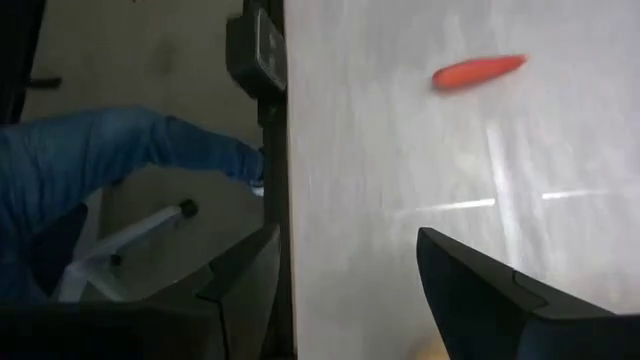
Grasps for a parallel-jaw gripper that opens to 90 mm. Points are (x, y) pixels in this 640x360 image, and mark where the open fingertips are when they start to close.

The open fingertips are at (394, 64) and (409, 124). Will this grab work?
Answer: No

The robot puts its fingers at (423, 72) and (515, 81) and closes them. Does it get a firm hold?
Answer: No

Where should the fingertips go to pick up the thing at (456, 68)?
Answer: [[470, 51], [487, 95]]

